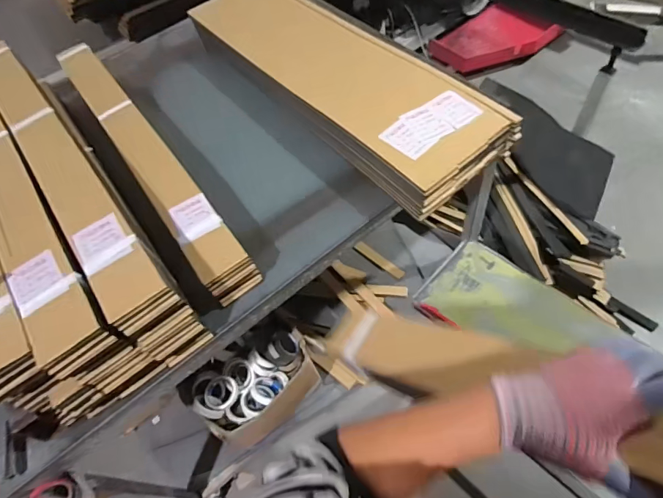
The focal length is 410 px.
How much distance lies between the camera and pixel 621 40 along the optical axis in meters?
1.433

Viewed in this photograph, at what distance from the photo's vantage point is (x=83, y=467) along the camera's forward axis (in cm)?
125.7

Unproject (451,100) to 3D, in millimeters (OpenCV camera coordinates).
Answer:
(270, -330, 913)

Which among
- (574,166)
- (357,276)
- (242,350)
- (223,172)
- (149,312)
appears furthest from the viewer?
(574,166)

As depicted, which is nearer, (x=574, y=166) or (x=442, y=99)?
(x=442, y=99)

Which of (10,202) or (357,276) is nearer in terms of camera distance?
(10,202)

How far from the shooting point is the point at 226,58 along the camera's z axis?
132.7 cm

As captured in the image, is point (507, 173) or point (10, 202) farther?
point (507, 173)

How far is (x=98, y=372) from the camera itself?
0.669 meters

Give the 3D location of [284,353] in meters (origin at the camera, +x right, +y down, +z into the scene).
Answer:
(-0.136, 0.312, 1.220)

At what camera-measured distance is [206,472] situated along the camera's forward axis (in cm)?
125.1

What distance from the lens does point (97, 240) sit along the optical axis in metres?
0.707

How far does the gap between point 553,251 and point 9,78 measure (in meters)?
1.738

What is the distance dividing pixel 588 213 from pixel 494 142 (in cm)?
110.2

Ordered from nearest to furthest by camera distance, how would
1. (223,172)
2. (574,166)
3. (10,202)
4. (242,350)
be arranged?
(10,202), (223,172), (242,350), (574,166)

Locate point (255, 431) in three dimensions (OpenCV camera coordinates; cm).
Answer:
(-22.3, 54.4, 120.9)

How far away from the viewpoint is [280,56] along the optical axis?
119.8 cm

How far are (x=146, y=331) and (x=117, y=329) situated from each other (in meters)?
0.049

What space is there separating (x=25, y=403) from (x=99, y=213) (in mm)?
360

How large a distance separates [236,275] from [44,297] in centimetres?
29.1

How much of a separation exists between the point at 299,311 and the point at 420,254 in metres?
0.518

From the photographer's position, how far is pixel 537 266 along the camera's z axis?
1.521 meters

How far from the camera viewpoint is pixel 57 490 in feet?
2.392
